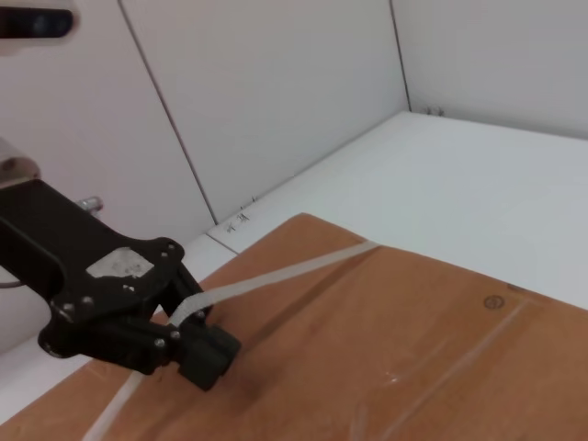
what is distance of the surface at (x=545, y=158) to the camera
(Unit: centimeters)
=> 68.0
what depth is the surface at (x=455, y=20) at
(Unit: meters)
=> 0.796
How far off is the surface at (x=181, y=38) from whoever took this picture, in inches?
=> 27.2
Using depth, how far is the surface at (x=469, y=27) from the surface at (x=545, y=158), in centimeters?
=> 23.0
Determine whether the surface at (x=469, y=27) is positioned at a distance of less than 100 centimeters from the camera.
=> Yes.
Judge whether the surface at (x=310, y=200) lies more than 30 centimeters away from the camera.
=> Yes.
